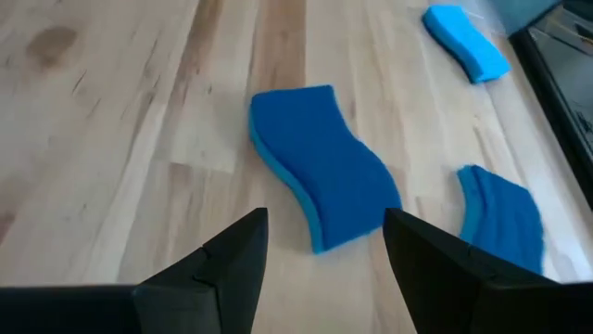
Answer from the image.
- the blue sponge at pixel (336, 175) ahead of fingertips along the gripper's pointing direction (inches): 2.8
